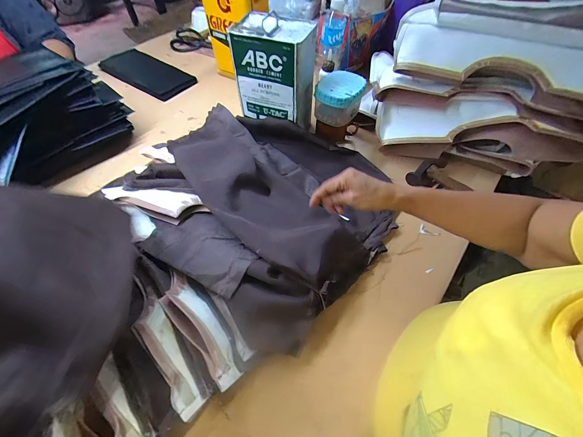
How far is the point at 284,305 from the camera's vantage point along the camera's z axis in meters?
0.385

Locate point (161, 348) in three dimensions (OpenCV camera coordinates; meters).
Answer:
(-0.184, 0.185, 0.368)

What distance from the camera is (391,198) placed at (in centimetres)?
35.3

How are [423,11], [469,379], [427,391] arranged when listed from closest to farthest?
[469,379] < [427,391] < [423,11]

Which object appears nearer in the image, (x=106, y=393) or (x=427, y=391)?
(x=427, y=391)

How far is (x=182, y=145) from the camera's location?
1.727 ft

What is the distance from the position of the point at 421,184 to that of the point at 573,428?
1.582ft

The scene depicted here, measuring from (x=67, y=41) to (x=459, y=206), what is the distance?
1.255m

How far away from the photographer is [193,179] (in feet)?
1.573

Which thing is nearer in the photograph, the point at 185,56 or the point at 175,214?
the point at 175,214

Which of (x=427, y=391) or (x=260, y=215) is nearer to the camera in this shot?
(x=427, y=391)

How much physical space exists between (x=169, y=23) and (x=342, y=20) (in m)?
1.021

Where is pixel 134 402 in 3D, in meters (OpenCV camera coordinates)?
(-0.205, 0.240, 0.337)

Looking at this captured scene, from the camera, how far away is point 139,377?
1.143 feet

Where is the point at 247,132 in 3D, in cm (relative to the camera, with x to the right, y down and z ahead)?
(-10.5, -20.7, 61.9)

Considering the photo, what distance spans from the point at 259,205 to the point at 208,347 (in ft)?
0.778

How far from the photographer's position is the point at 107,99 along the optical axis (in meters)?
0.595

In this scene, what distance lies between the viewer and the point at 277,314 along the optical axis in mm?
382

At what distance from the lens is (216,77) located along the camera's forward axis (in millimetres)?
817

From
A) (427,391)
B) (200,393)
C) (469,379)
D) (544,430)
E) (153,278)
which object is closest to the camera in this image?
(544,430)

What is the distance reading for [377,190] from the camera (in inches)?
13.75

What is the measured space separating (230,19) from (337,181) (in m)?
0.607

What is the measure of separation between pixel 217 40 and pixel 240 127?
32.8cm
